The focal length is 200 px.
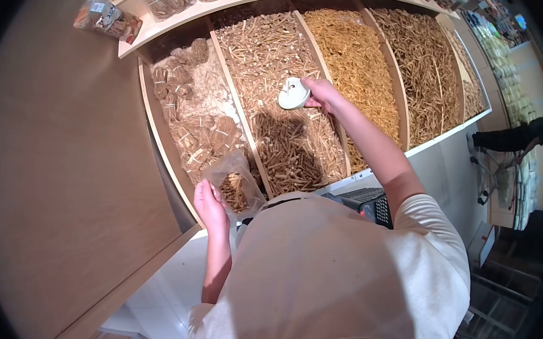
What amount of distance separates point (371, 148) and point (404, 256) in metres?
0.25

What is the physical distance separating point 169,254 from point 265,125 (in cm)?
44.3

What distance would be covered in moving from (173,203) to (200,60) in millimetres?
461

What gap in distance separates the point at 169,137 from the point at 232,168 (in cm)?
24.2

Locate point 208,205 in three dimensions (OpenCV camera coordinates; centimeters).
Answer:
(-13.8, 7.8, 40.5)

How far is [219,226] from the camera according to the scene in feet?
1.34

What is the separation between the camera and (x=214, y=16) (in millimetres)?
477

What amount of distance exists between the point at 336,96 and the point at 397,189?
262 mm

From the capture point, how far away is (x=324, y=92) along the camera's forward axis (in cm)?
45.3

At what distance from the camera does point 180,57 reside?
50.8cm

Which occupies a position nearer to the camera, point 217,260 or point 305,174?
point 217,260

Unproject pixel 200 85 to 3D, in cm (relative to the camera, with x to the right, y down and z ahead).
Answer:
(-24.0, -28.9, 59.4)

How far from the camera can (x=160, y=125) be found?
0.53 meters

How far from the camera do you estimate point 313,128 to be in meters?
0.61

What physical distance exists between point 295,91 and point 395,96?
0.41m

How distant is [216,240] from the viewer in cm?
40.9

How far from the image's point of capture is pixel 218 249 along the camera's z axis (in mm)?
407

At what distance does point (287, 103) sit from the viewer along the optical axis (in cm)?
55.3

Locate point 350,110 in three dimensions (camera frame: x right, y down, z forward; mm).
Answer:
(186, -139, 418)
